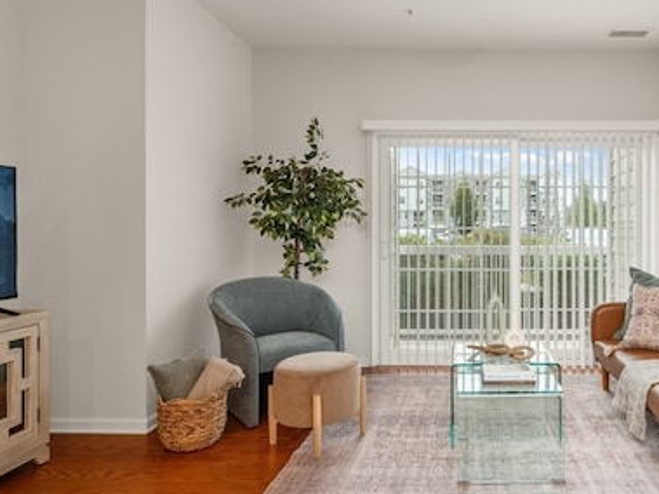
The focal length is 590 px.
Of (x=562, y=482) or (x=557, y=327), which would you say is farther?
(x=557, y=327)

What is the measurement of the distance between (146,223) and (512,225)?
3.00m

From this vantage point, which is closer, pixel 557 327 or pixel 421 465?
pixel 421 465

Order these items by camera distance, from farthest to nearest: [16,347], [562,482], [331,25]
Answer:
[331,25] → [16,347] → [562,482]

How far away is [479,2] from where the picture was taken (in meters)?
4.07

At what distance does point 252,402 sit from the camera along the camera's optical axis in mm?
3810

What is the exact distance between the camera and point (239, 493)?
2921 millimetres

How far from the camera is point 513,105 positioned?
5.10 meters

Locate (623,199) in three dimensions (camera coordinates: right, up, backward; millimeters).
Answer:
(2612, 428, -4925)

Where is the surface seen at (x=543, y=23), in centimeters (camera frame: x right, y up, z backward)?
(166, 174, -440)

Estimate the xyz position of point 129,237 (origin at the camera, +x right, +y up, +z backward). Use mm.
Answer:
(-1192, 57, -3834)

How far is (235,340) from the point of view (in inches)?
153

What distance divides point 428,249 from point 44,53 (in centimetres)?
316

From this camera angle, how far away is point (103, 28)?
387 centimetres

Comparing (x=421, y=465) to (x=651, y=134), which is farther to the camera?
(x=651, y=134)

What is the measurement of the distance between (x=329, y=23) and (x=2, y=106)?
2.30 m

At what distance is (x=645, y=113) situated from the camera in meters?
4.90

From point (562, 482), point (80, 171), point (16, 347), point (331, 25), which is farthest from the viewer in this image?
point (331, 25)

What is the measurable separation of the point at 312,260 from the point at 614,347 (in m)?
2.45

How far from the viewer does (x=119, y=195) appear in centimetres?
384

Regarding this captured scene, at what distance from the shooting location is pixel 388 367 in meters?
5.30

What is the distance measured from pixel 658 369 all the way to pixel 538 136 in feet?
8.46

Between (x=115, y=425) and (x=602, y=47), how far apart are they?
4781 millimetres
